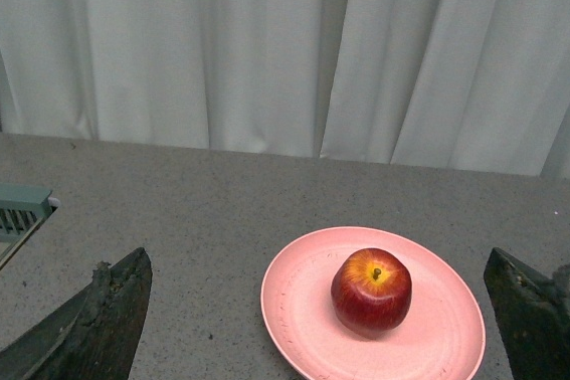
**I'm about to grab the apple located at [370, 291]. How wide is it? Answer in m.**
Maybe 0.074 m.

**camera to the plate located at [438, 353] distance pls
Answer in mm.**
Close to 393 mm.

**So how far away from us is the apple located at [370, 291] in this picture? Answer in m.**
Roughly 0.372 m from the viewpoint.

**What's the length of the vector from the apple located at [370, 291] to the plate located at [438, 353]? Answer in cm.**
Somewhere around 10.2 cm.

